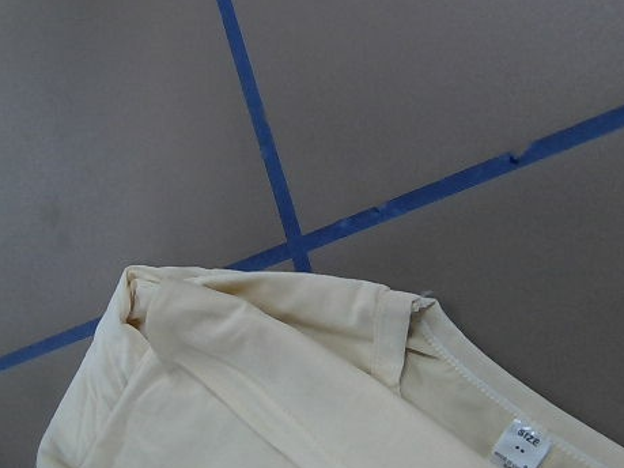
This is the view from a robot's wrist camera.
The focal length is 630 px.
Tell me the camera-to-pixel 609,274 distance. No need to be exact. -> approximately 29 centimetres
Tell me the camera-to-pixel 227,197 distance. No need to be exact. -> approximately 39 centimetres
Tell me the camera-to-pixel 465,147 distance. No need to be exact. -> approximately 32 centimetres
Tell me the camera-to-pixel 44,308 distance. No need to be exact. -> approximately 44 centimetres
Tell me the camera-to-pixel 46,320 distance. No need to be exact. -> approximately 44 centimetres
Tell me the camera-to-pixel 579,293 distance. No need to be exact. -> approximately 29 centimetres
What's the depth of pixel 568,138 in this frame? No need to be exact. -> approximately 30 centimetres
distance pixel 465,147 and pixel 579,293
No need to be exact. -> approximately 9 centimetres
